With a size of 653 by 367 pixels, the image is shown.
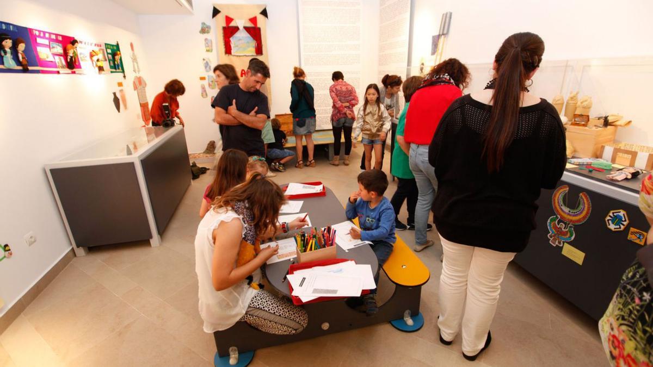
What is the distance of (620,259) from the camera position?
5.80ft

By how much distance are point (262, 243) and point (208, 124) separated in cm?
511

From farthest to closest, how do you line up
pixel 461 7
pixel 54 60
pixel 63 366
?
pixel 461 7
pixel 54 60
pixel 63 366

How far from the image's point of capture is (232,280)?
1487 mm

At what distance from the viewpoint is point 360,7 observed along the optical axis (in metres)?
6.45

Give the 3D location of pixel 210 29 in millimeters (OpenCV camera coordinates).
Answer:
(-2161, -2875, 6012)

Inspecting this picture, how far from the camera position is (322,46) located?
21.3 feet

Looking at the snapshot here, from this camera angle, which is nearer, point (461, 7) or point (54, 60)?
point (54, 60)

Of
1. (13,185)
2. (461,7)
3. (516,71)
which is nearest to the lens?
(516,71)

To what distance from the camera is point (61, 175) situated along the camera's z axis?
2.68 meters

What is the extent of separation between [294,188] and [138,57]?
176 inches

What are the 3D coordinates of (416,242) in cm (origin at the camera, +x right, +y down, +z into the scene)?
(81, 54, 294)

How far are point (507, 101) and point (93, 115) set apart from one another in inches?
157

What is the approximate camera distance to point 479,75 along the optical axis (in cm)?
382

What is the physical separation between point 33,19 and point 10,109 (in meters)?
0.92

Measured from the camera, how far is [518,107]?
4.12 feet

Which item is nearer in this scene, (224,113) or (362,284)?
(362,284)

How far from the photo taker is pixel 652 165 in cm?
196

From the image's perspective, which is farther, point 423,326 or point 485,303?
point 423,326

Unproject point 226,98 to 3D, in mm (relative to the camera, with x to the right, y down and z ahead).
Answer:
(-905, -765, 2912)

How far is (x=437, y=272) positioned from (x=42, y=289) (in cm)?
309

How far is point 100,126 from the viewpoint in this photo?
3.66 metres

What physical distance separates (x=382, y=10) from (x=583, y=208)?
5751 millimetres
